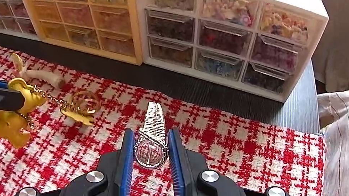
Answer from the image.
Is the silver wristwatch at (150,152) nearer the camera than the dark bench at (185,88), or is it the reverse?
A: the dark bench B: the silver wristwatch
B
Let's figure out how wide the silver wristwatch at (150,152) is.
1.5 centimetres
